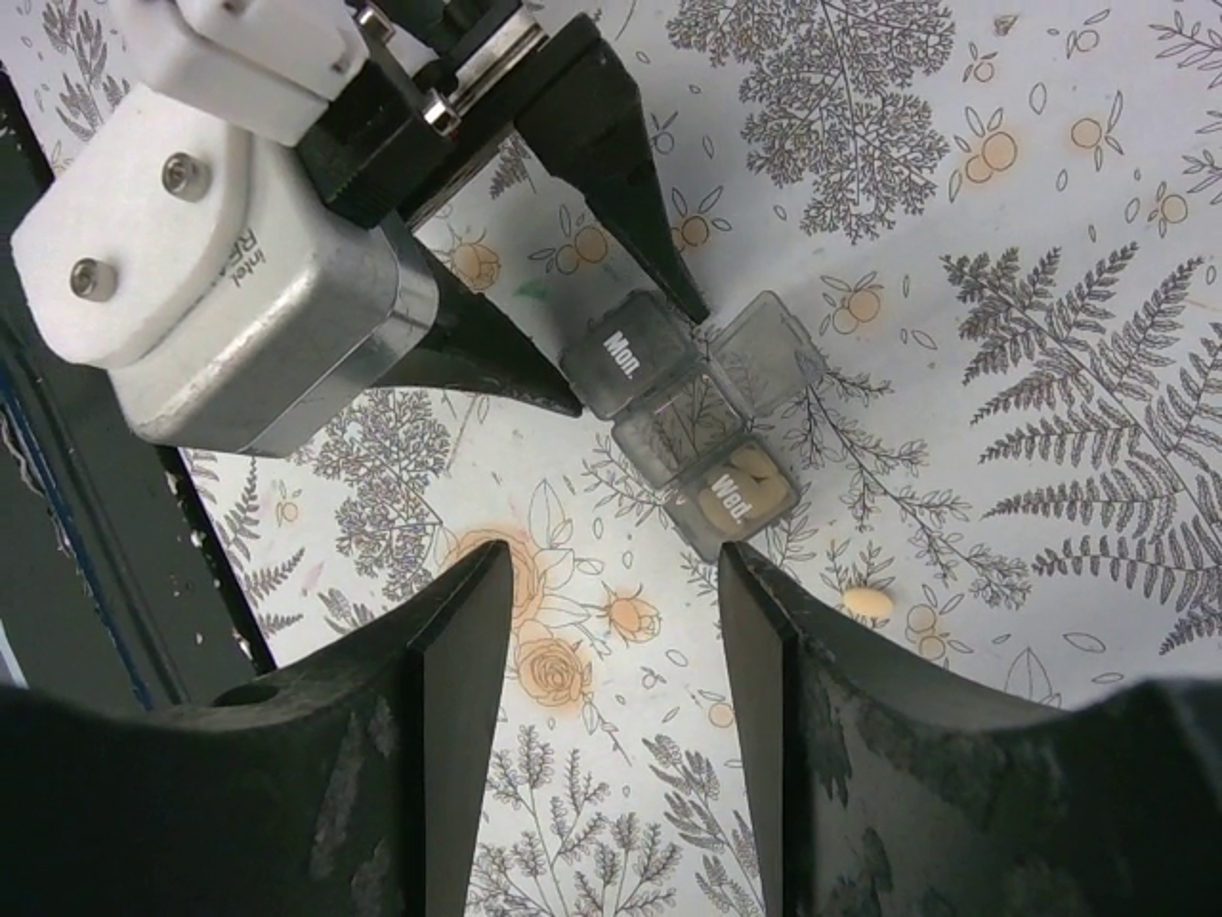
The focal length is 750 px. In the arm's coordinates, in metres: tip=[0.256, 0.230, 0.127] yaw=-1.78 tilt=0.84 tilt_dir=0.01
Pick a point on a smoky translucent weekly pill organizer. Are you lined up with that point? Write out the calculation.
Smoky translucent weekly pill organizer: at (680, 409)
Where the gripper would land if lowered vertically: (681, 510)
Error right in the picture ≈ -0.001 m
Error up in the picture ≈ 0.033 m
Picture right, in the arm's axes = (cos(yaw), sin(yaw)) = (cos(-1.78), sin(-1.78)) = (-0.208, -0.978)
Picture up, in the arm's axes = (-sin(yaw), cos(yaw)) = (0.978, -0.208)
Move = error right × picture right + error up × picture up = -0.001 × (-0.208, -0.978) + 0.033 × (0.978, -0.208) = (0.032, -0.006) m
Goal = tip + move = (0.256, 0.230) + (0.032, -0.006) = (0.288, 0.224) m
Distance to move = √(0.032² + (-0.006)²) = 0.033 m
Lined up (within 0.02 m)? 0.033 ≥ 0.02, so no
